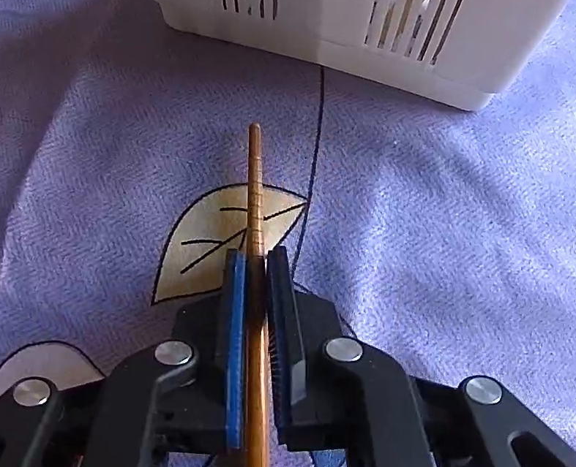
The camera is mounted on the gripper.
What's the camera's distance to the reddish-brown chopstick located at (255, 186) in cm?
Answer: 13.6 cm
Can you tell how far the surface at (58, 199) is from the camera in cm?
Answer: 13.8 cm
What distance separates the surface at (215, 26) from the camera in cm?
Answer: 15.0 cm
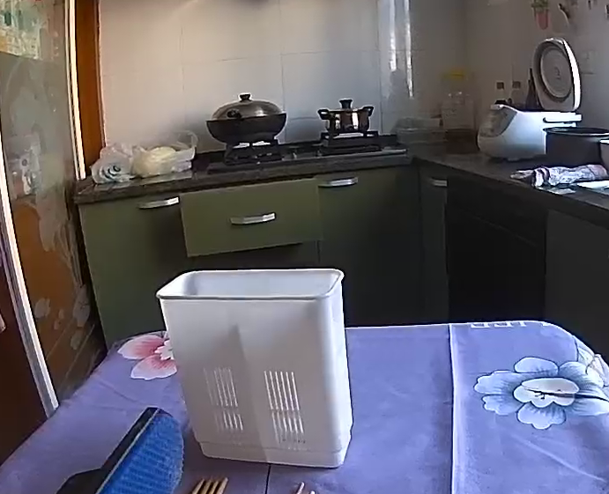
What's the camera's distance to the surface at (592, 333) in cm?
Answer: 100.0 cm
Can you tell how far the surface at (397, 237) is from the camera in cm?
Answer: 204.3 cm
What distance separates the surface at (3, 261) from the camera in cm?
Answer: 134.3 cm
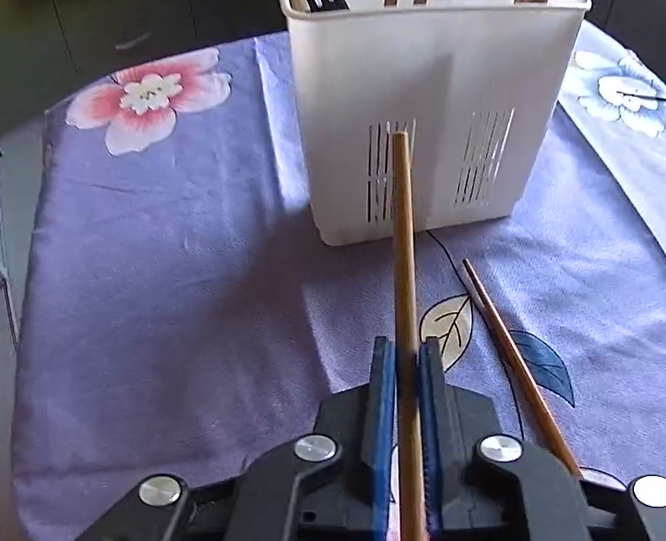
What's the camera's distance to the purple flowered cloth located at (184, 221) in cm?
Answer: 32.8 cm
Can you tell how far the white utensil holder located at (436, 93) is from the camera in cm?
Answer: 21.6 cm
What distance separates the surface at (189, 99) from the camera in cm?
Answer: 41.2 cm
